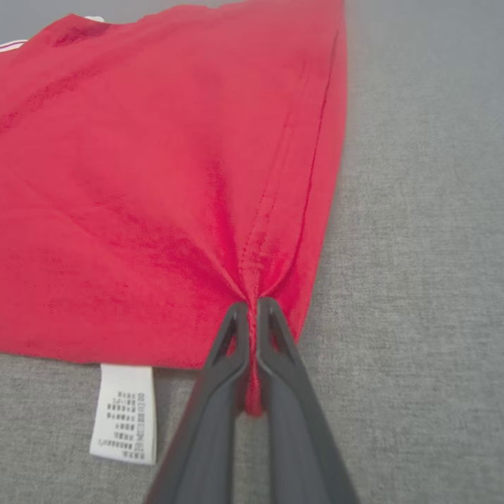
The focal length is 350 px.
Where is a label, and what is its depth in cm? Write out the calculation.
Location: (124, 413)
Endpoints: (121, 460), (134, 366)
Apparent size = √((134 - 121)² + (460 - 366)²) = 95 px
Physical size ≈ 3.0 cm
Depth = focal length · physical size / apparent size = 350 · 3.0 / 95 = 11.1 cm
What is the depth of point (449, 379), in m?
0.105
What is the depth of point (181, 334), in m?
0.123
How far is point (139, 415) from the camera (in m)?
0.112
